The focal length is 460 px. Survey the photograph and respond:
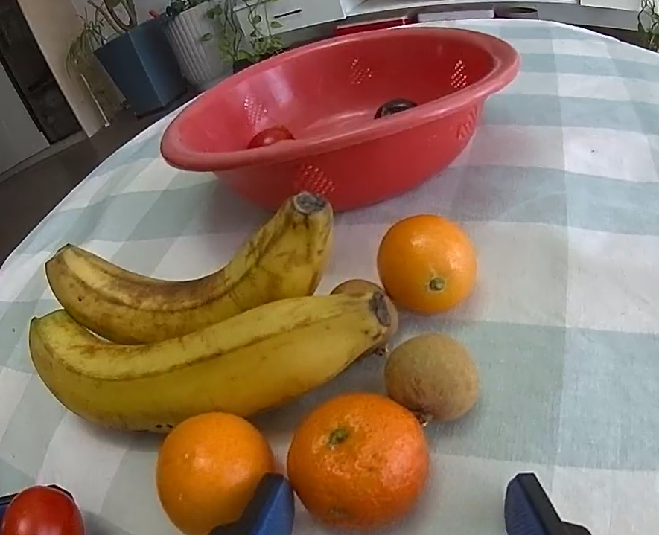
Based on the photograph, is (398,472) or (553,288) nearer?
(398,472)

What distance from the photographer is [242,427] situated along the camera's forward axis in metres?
0.12

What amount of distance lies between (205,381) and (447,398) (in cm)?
7.3

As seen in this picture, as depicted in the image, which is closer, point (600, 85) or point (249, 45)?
point (600, 85)

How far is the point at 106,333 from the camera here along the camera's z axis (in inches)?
7.12

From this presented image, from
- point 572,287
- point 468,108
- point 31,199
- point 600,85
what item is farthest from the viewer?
point 31,199

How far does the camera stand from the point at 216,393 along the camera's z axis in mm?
133

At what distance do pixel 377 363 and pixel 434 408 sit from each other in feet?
0.12

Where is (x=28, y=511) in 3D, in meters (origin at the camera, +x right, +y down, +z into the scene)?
(-0.104, 0.071, 0.111)

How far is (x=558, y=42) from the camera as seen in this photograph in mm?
375

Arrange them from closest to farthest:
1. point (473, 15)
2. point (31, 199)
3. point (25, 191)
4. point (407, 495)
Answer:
point (407, 495) → point (473, 15) → point (31, 199) → point (25, 191)

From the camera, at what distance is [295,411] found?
0.15 meters

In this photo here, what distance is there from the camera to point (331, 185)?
200 mm

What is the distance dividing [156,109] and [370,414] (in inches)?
106.17

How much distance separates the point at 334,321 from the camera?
0.416 ft

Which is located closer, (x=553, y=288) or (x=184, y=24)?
(x=553, y=288)

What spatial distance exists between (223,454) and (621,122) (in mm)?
285

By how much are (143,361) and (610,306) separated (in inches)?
6.66

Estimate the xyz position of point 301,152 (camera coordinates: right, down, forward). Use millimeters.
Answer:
(-11, -44, 170)

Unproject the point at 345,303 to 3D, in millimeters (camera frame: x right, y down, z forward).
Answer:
(4, 10, 128)

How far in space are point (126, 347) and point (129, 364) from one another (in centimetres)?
1.5

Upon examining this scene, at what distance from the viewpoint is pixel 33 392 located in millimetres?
214

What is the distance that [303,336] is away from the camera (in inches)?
5.00
